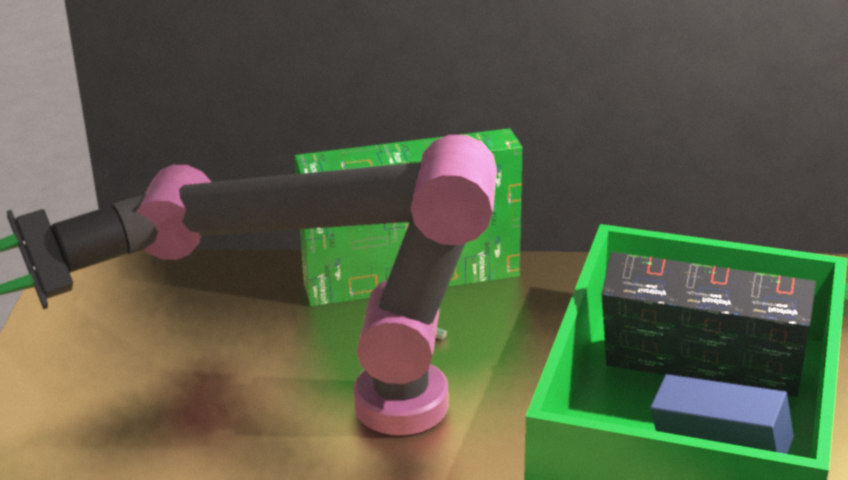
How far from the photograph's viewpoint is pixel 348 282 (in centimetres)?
177.5

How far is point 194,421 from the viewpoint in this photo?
1.580 metres

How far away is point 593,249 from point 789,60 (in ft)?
1.888

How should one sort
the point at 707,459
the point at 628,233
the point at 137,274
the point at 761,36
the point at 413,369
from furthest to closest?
the point at 761,36 → the point at 137,274 → the point at 628,233 → the point at 413,369 → the point at 707,459

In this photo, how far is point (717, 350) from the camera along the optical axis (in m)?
1.554

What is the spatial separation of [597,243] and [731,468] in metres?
0.409

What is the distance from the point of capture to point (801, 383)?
63.66 inches

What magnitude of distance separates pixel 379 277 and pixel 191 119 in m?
0.518

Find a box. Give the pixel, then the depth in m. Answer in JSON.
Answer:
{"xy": [706, 322], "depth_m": 1.510}

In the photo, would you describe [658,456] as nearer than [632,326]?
Yes

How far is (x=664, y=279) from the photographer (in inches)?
59.77

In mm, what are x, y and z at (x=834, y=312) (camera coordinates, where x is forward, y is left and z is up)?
(1537, -465, -82)

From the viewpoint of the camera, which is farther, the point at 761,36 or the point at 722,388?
the point at 761,36

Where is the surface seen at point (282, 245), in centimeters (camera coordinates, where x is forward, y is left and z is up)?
(224.0, 23.3, -0.9)

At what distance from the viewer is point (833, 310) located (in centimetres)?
154.1

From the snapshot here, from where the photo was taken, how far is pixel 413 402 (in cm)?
154.7

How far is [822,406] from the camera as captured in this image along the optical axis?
139.3 cm

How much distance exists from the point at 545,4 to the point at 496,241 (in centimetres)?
41.4
